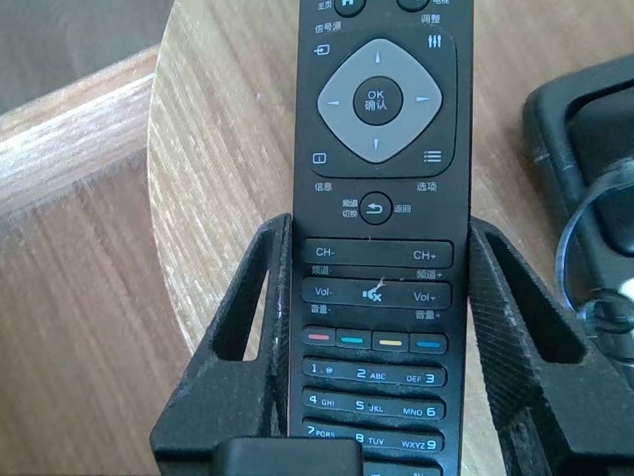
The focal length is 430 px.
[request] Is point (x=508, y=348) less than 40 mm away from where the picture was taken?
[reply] No.
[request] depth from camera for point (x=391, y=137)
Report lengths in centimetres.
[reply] 10.6 cm.
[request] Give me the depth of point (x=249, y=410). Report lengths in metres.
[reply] 0.067 m.
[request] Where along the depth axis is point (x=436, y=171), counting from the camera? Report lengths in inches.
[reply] 4.0 in.
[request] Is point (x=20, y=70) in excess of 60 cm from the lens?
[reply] Yes.
